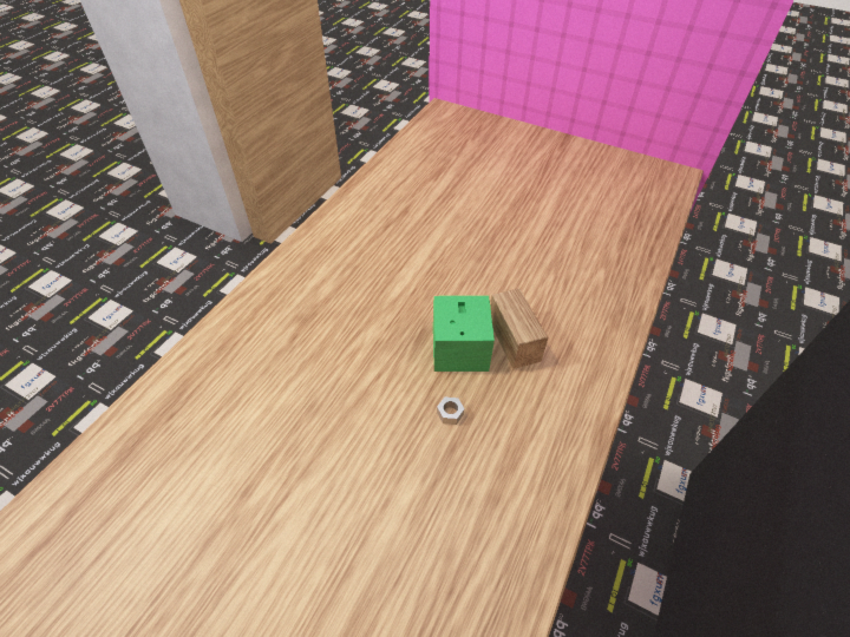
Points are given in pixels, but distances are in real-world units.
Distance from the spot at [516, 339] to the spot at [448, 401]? 103 millimeters
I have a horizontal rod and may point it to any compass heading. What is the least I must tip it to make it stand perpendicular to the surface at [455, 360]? 0°
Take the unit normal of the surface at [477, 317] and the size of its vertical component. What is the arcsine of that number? 90°
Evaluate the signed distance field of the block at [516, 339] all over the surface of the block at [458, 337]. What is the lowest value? 9 millimeters
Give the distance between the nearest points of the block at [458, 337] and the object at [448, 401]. 43 millimeters
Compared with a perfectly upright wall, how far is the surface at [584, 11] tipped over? 0°
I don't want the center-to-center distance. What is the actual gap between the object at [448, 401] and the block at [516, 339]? 82 millimeters
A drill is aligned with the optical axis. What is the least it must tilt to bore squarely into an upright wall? 50°
